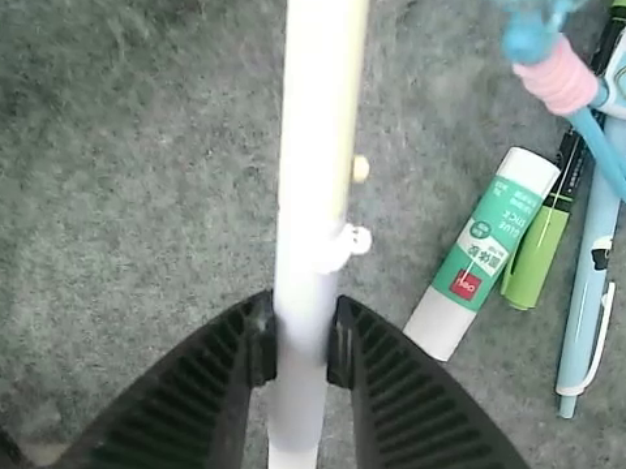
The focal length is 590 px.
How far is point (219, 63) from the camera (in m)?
0.205
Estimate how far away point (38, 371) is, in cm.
21.9
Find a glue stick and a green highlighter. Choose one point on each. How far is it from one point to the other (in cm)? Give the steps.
Glue stick: pixel (444, 314), depth ~ 21.2 cm
Green highlighter: pixel (524, 275), depth ~ 22.3 cm
Offset in the image plane ~ 3.5 cm
Depth offset = 22.3 - 21.2 = 1.1 cm
Total distance = sqrt(offset in the image plane**2 + depth offset**2) = sqrt(3.5**2 + 1.1**2) = 3.7 cm
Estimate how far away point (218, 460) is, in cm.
8.8
